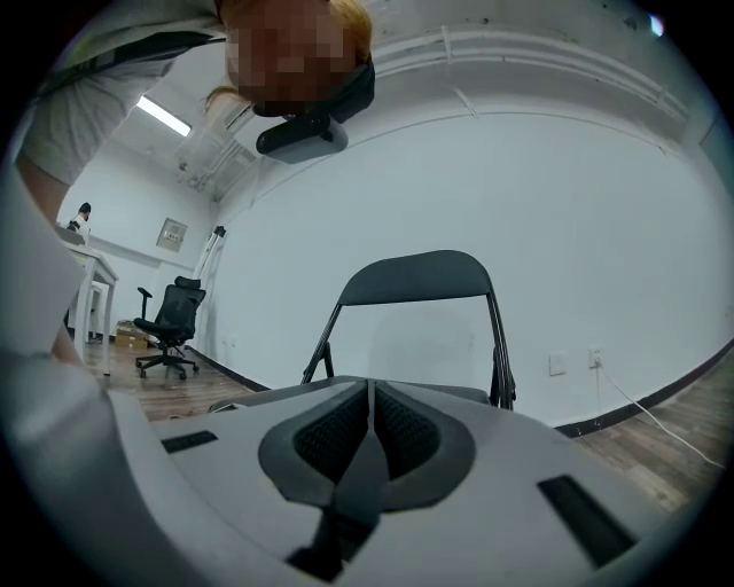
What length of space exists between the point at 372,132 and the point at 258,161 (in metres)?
2.094

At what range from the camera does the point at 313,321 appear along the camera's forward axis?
982 millimetres

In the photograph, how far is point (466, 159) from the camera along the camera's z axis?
31.36 inches

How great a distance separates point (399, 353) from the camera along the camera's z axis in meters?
0.753

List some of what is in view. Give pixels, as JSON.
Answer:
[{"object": "white wall", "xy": [595, 206]}]

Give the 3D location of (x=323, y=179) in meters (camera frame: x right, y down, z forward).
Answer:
(-0.369, -0.937, 1.249)

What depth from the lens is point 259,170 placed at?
1.996 meters

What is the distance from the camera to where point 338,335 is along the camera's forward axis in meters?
0.897

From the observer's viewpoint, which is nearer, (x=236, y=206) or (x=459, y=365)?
(x=459, y=365)

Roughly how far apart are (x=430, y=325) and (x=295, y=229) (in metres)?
1.172

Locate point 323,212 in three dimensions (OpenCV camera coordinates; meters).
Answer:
(-0.320, -0.575, 1.147)

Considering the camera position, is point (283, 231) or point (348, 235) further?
point (283, 231)

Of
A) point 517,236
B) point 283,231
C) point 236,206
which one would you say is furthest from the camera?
point 236,206

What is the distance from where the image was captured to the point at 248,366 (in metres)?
1.176

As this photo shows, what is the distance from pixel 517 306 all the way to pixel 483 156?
88.8 cm

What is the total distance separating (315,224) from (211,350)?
6.215ft

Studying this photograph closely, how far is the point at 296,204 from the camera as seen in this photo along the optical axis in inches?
51.87

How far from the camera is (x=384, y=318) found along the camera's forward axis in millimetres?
817
